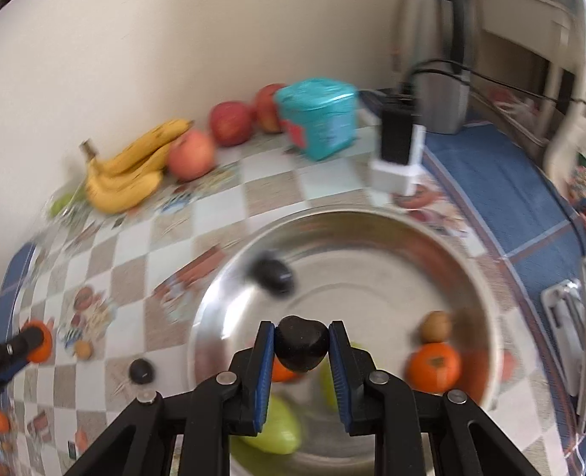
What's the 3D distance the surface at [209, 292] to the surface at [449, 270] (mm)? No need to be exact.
195

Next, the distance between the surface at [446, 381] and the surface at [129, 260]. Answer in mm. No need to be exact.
355

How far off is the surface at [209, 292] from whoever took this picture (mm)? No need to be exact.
202

